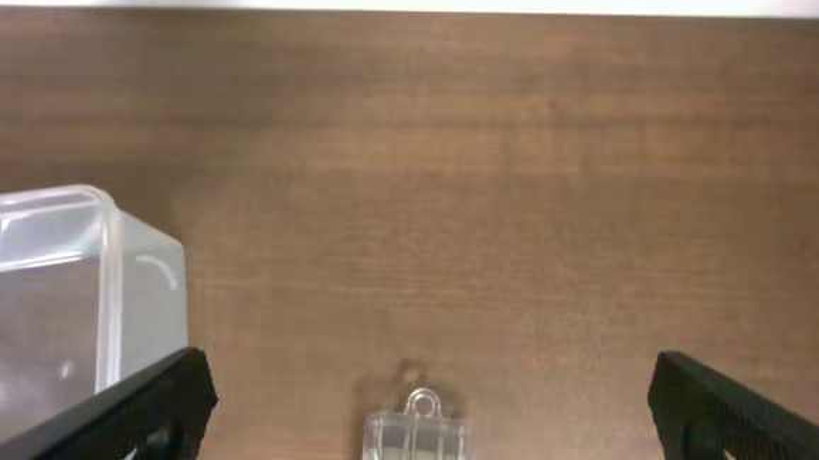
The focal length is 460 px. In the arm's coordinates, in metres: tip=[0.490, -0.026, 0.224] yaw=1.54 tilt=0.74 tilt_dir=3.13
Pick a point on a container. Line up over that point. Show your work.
Container: pixel (80, 269)
Spot straight below the gripper: (432, 357)
Offset right in the picture ≈ -0.266 m
Offset up in the picture ≈ 0.059 m
Picture right, in the arm's axes = (cos(yaw), sin(yaw)) = (cos(1.54), sin(1.54)) = (0.031, 1.000)
Picture up, in the arm's axes = (-sin(yaw), cos(yaw)) = (-1.000, 0.031)
Move = offset right × picture right + offset up × picture up = -0.266 × (0.031, 1.000) + 0.059 × (-1.000, 0.031) = (-0.067, -0.264) m
Goal = tip + move = (0.490, -0.026) + (-0.067, -0.264) = (0.423, -0.290) m
Length of the move = √((-0.067)² + (-0.264)²) = 0.272 m
Lined up already (within 0.02 m)? 0.272 ≥ 0.02, so no
